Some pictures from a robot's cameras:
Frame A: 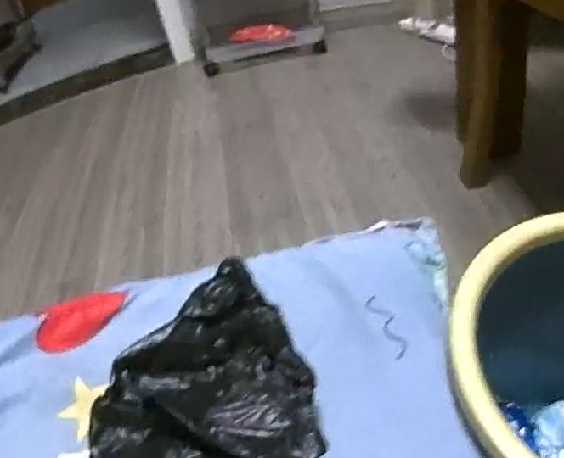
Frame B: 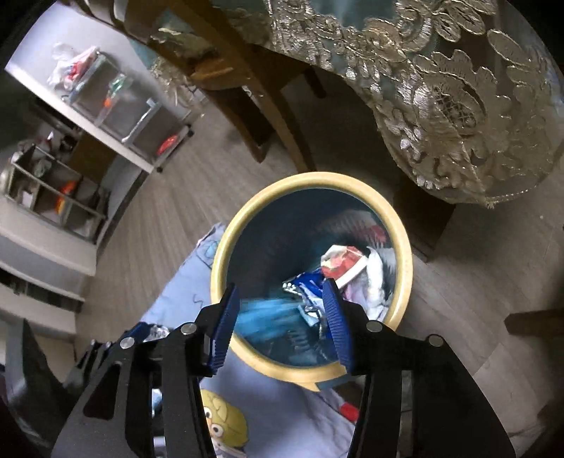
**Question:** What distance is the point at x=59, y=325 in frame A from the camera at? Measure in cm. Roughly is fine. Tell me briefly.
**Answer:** Close to 41 cm.

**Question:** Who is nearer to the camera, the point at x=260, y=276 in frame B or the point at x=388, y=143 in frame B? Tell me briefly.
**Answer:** The point at x=388, y=143 in frame B, by the look of it.

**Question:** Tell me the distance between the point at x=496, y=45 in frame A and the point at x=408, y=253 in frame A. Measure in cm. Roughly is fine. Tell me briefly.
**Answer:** My estimate is 46 cm.

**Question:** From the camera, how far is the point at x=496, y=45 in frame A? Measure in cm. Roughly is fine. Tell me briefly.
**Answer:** Around 70 cm.

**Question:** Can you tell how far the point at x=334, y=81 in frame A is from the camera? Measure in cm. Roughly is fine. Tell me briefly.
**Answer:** 124 cm or so.

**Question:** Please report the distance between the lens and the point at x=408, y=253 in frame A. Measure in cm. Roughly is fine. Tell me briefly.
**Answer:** The depth is 42 cm.

